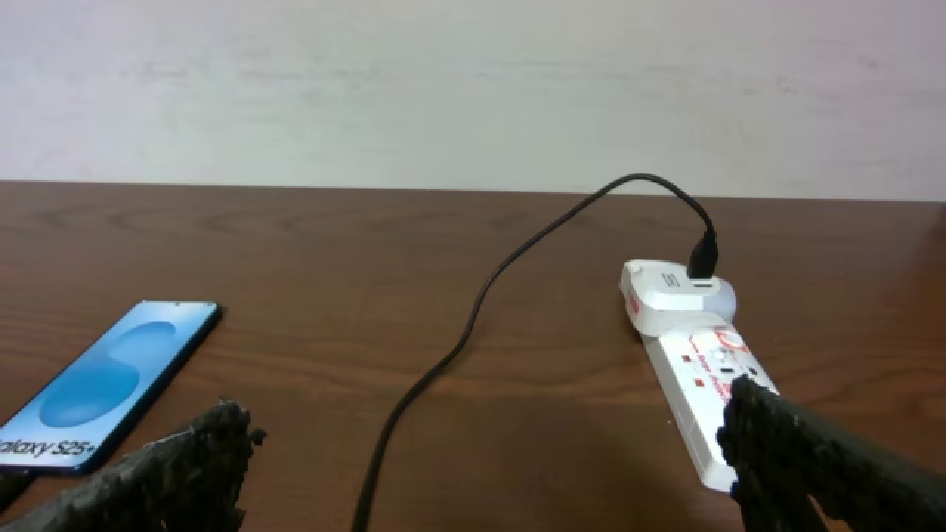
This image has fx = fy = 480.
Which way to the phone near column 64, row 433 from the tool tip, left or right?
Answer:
Left.
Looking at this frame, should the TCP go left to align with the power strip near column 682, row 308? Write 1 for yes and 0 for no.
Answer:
0
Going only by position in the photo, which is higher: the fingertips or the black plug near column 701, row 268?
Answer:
The black plug near column 701, row 268.
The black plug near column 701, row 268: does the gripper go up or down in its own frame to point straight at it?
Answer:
Down.
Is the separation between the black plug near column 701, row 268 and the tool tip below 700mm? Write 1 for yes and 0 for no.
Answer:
1
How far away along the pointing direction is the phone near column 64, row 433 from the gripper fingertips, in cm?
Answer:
14.1cm.
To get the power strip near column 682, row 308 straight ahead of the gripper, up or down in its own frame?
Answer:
Down.
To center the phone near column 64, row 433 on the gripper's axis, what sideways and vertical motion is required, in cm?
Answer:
Left by 24.1cm / down by 13.7cm.
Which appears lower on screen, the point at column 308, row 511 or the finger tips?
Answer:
The point at column 308, row 511.
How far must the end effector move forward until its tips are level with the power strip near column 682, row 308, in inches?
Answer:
8.3in.
